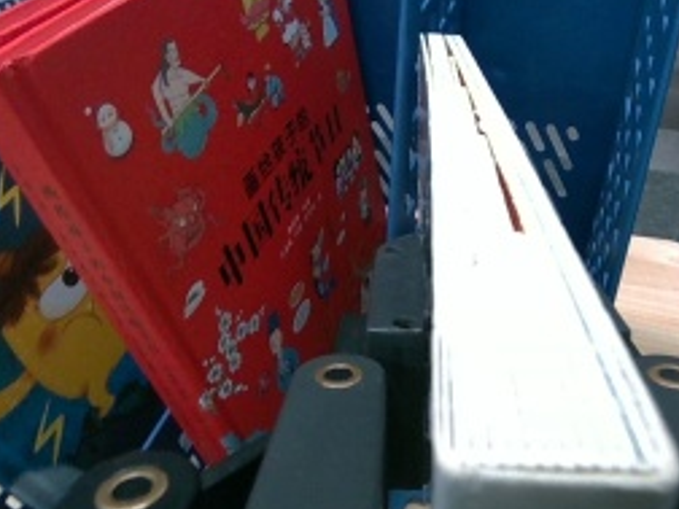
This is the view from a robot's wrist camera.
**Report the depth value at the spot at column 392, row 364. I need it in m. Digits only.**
0.082

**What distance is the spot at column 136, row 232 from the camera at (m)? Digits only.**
0.165

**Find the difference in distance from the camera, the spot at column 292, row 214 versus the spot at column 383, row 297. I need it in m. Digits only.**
0.154

